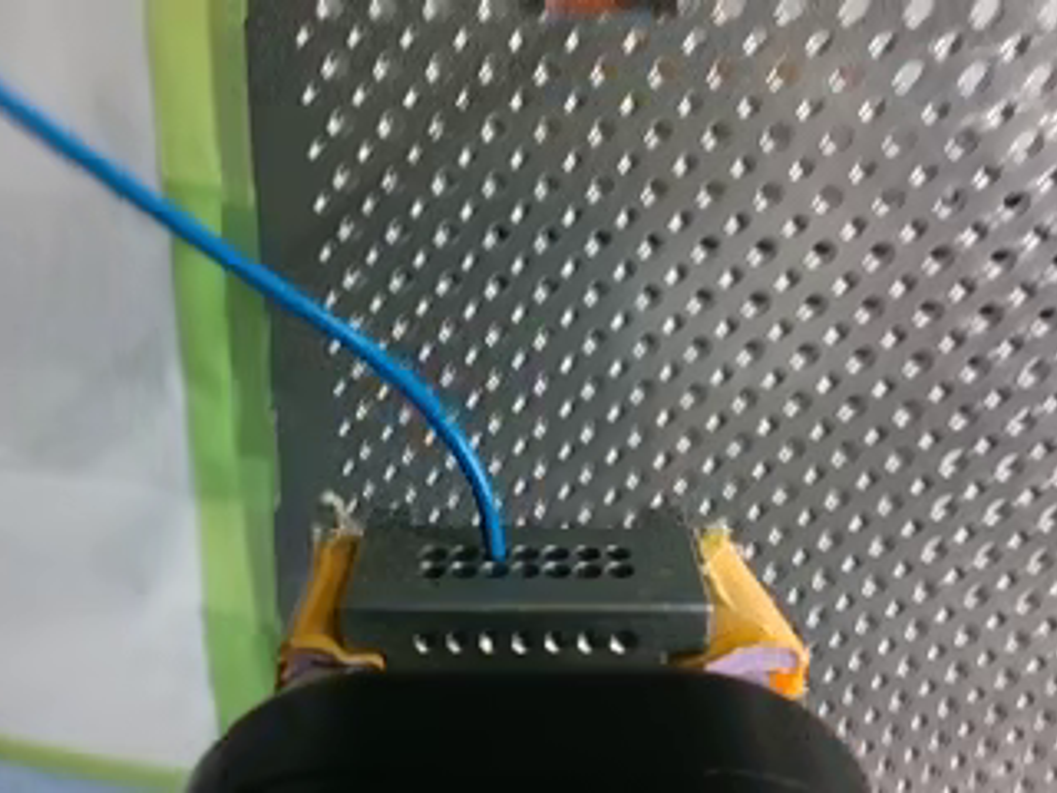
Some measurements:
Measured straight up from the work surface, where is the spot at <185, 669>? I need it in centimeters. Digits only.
0.0

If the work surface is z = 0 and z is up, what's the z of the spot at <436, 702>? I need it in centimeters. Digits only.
29.1

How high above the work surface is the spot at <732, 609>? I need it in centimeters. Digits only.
25.3

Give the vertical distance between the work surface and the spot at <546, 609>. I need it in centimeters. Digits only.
26.4

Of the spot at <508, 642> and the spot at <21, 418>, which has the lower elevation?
spot at <21, 418>

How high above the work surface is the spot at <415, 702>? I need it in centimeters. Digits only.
29.2

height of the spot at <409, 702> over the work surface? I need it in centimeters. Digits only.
29.2

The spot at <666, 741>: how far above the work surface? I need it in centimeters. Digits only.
29.1

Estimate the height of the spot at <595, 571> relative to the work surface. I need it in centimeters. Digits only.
25.4

